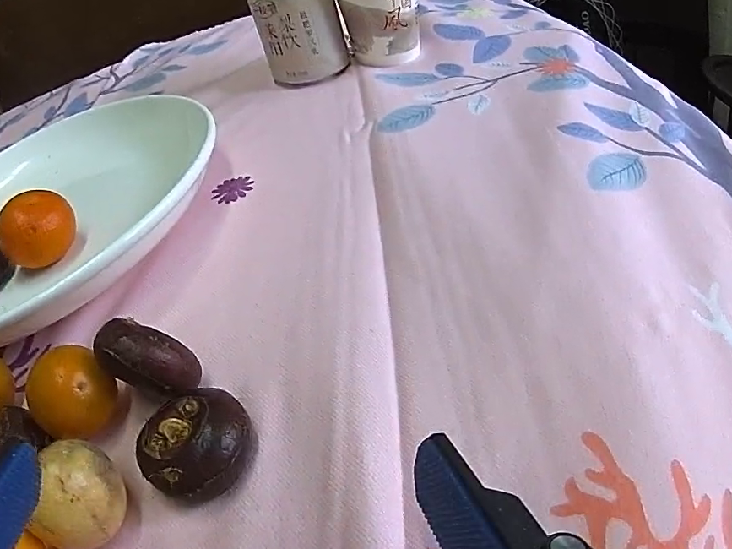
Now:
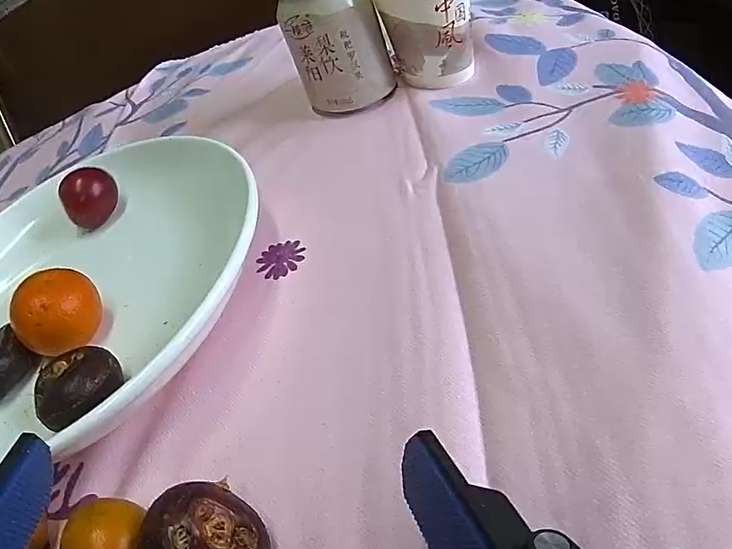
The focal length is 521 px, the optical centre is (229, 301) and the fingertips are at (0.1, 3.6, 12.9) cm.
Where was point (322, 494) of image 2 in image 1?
[250, 355]
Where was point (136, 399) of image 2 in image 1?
[95, 277]
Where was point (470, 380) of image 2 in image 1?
[381, 270]
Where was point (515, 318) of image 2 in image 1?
[423, 227]
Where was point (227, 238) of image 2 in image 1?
[185, 164]
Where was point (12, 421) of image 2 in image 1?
out of view
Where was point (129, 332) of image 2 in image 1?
[97, 244]
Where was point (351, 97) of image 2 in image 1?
[307, 70]
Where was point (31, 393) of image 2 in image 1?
[7, 292]
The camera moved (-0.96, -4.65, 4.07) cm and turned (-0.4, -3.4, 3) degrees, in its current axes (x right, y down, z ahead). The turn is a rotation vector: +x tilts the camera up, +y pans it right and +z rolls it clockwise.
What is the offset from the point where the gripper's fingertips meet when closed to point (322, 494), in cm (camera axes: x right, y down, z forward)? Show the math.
Same point in image 1: (250, 355)
Lens distortion: too large to triangulate
Depth ≈ 16.6 cm
Right of the camera ≈ 3.1 cm
Down from the camera ≈ 6.5 cm
Offset = (right, down, depth) - fingertips = (3.1, 6.5, 16.6) - (0.1, 3.6, 12.9) = (3.0, 2.9, 3.7) cm
Between the fingers? no
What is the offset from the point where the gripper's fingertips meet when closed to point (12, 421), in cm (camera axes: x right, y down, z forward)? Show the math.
Same point in image 1: out of view, so can't triangulate
Depth ≈ 23.8 cm
Right of the camera ≈ -10.8 cm
Down from the camera ≈ 6.0 cm
Offset = (right, down, depth) - fingertips = (-10.8, 6.0, 23.8) - (0.1, 3.6, 12.9) = (-10.9, 2.4, 10.9) cm
Between the fingers? no
